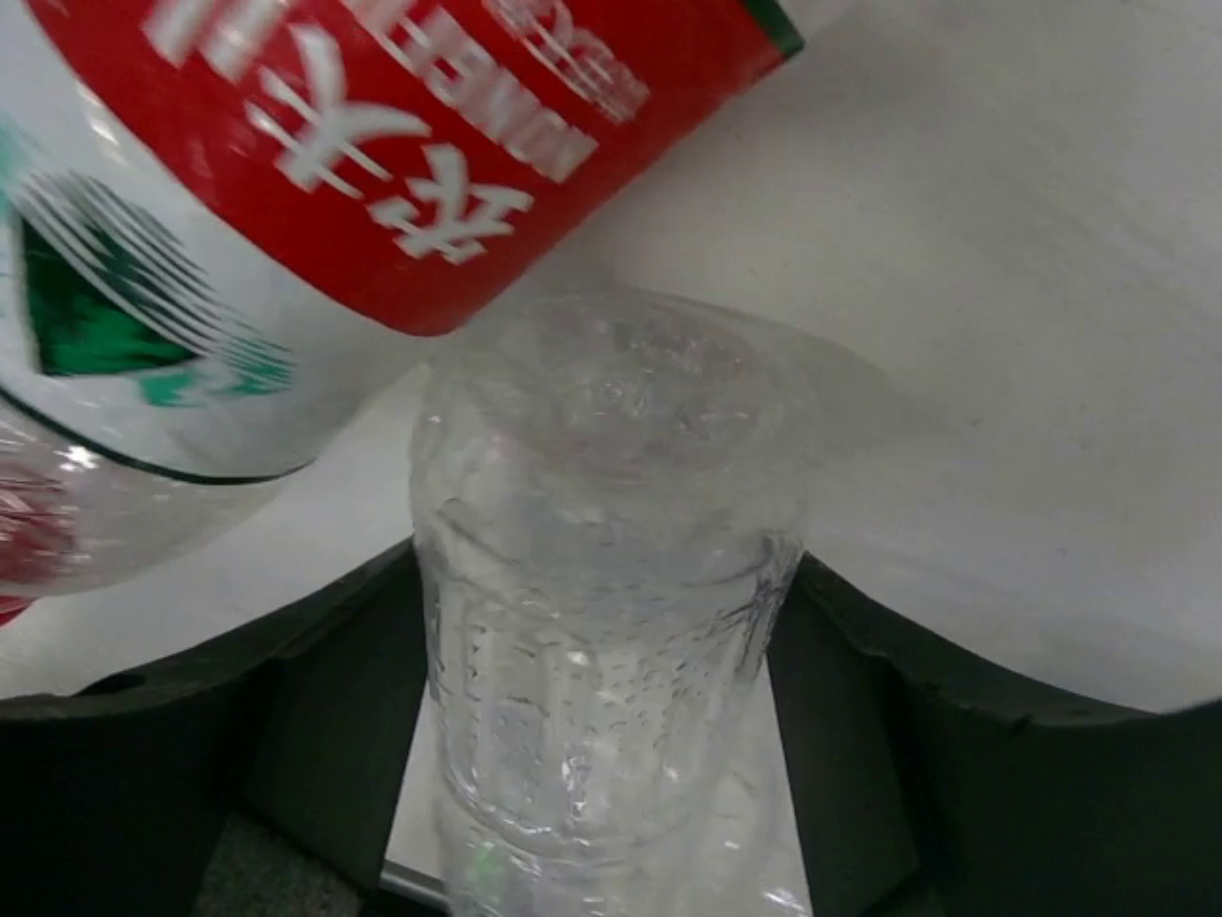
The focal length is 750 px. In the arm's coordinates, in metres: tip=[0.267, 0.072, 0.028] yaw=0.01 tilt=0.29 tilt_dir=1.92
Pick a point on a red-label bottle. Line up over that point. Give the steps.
Red-label bottle: pixel (382, 153)
Spot straight below the gripper: (598, 549)
Gap right in the image: about -0.011 m
Gap up in the image: about 0.084 m
Image right, in the arm's axes = (cos(yaw), sin(yaw)) = (cos(0.01), sin(0.01)) = (1.000, 0.010)
Image up, in the arm's axes = (-sin(yaw), cos(yaw)) = (-0.010, 1.000)
Move = gap right * image right + gap up * image up = -0.011 * (1.000, 0.010) + 0.084 * (-0.010, 1.000) = (-0.012, 0.084) m
New position = tip + move = (0.267, 0.072) + (-0.012, 0.084) = (0.255, 0.156) m
Length of the move = sqrt((-0.012)^2 + 0.084^2) = 0.085 m
Already lined up (within 0.02 m)? 0.085 >= 0.02, so no
